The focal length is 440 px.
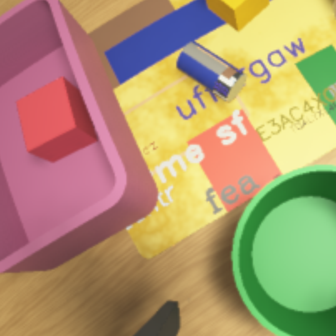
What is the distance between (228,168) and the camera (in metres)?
0.326

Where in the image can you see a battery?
[212,72]

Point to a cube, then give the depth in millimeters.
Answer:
(55,120), 318 millimeters

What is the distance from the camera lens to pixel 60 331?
339 millimetres

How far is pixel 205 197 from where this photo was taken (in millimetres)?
326

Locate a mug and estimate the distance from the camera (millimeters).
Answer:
[325,258], 294 millimeters

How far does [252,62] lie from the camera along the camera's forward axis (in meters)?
0.338

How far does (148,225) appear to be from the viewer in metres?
0.334

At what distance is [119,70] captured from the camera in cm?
36.5
